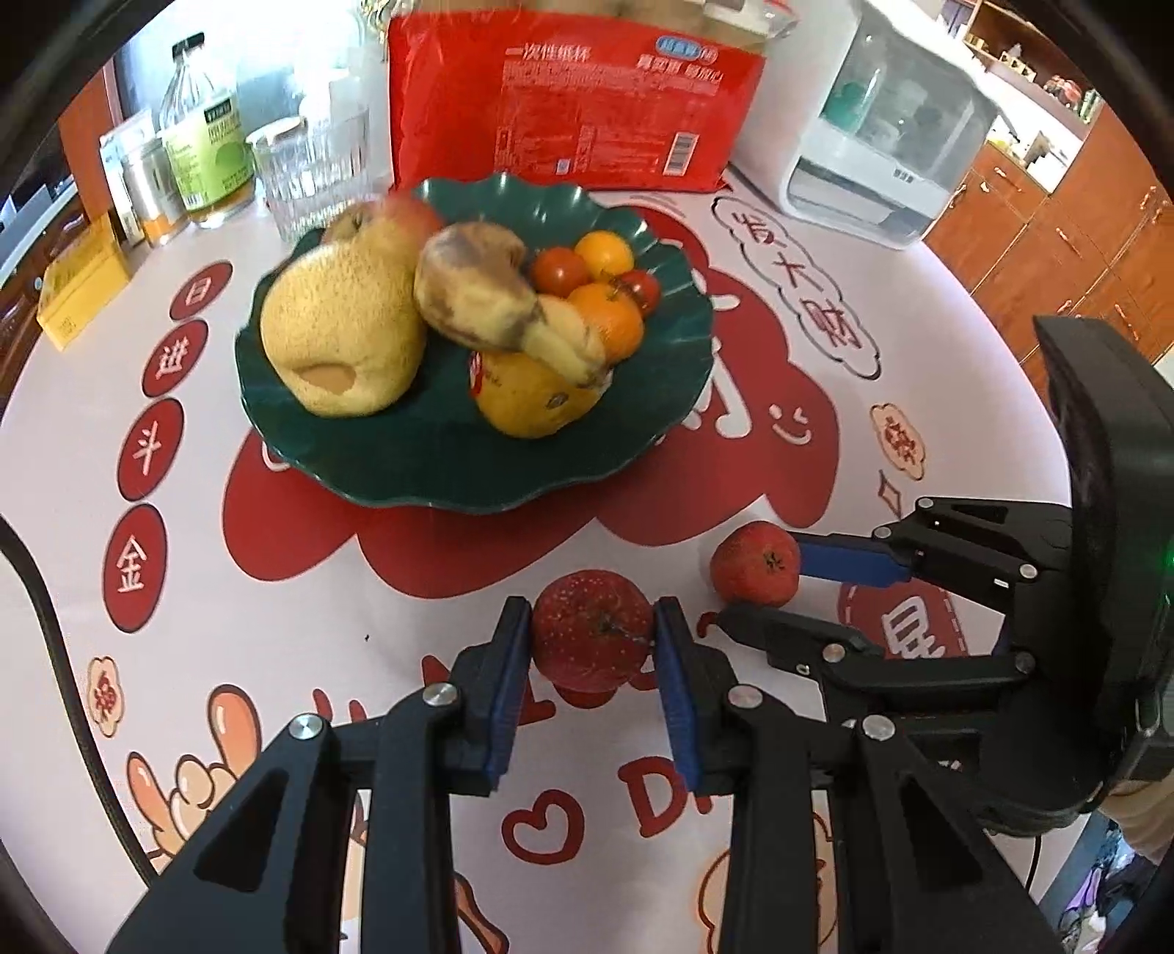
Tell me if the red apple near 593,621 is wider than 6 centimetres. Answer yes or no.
no

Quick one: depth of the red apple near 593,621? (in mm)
104

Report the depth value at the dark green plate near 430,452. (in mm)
167

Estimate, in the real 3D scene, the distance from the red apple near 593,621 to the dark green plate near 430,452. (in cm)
9.9

